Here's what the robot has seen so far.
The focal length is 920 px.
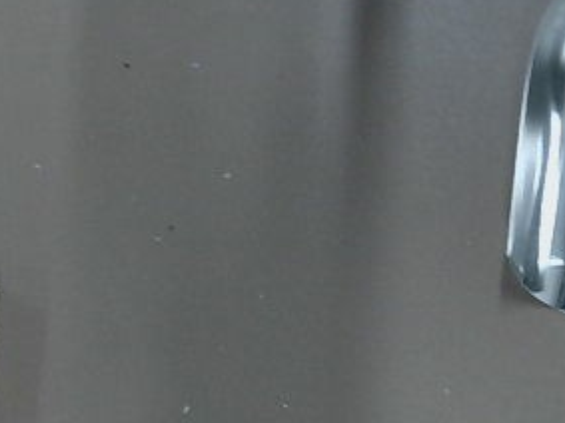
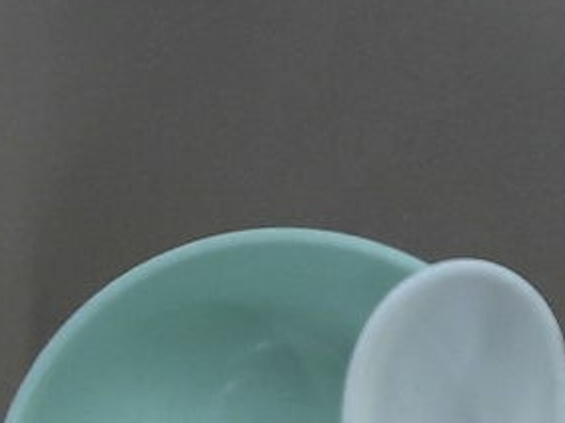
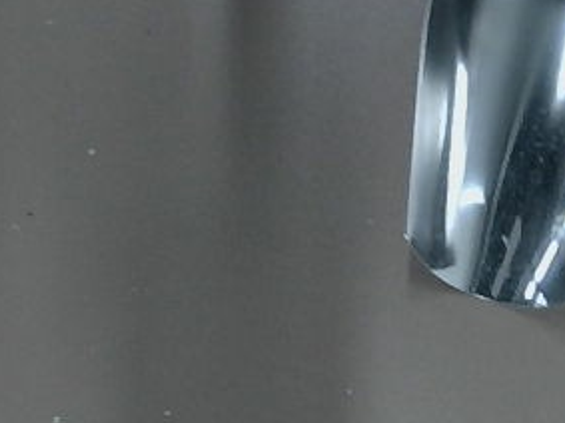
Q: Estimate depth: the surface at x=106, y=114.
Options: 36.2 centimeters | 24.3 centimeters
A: 36.2 centimeters
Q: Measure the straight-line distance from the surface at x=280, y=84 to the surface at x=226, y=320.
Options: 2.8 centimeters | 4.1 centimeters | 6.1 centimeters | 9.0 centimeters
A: 9.0 centimeters
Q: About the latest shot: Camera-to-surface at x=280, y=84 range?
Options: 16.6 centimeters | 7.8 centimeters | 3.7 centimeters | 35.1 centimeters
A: 35.1 centimeters
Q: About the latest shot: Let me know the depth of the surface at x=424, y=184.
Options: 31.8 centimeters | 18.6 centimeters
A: 31.8 centimeters
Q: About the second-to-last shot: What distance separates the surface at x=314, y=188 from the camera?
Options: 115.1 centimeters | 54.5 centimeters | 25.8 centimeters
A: 25.8 centimeters
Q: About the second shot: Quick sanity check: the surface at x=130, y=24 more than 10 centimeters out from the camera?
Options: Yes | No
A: Yes
